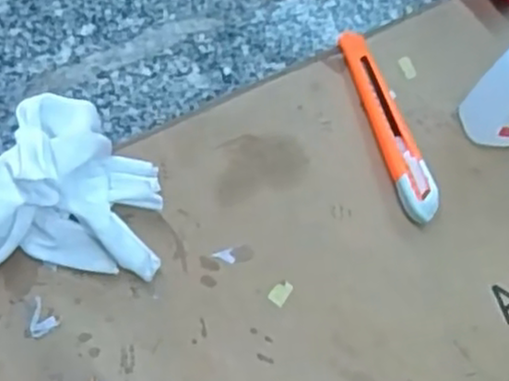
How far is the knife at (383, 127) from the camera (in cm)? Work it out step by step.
Opposite edges: (352, 31), (428, 222)
Real span across the view ~ 11.0 cm
Apparent span = sqrt((428 - 352)**2 + (222 - 31)**2) = 206 px
Focal length ~ 730 px
Distance from the camera = focal length * real span / apparent span = 730 * 11.0 / 206 = 39.0 cm
